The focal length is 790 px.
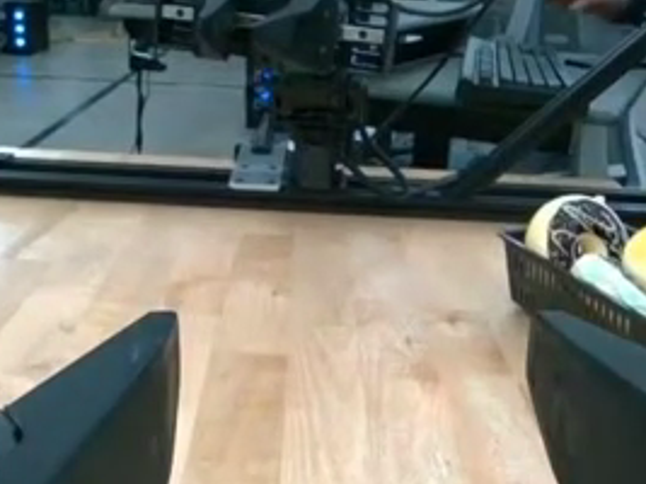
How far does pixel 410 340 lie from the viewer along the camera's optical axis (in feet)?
1.73

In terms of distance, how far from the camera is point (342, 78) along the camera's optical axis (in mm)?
732

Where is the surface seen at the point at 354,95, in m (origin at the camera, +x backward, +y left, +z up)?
(-0.746, -0.029, 0.140)

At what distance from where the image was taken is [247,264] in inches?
24.73

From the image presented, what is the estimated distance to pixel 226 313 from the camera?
0.55 m

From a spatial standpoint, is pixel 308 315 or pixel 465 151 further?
pixel 465 151

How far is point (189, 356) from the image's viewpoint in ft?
1.60

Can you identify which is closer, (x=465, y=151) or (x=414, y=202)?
(x=414, y=202)

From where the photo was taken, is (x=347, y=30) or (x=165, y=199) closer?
(x=347, y=30)

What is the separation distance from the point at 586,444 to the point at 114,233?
2.027ft

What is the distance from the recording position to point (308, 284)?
60.0 cm

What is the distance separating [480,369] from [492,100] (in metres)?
0.53

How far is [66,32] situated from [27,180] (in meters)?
5.03

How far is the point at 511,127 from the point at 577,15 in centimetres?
88.5

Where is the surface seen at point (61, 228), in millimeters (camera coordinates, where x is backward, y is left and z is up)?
(-678, 231, 12)

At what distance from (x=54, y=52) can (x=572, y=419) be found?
5.86 meters

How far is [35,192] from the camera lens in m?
0.76

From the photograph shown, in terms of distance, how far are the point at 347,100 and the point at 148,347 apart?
2.205ft

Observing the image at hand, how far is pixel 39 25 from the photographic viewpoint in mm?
5210

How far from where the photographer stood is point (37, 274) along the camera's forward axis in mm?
587

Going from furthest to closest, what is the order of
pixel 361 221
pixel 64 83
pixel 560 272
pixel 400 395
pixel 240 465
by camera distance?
pixel 64 83 → pixel 361 221 → pixel 560 272 → pixel 400 395 → pixel 240 465

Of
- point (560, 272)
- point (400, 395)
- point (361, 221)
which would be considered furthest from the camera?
point (361, 221)

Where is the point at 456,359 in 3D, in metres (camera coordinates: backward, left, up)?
(-0.506, -0.083, -0.074)
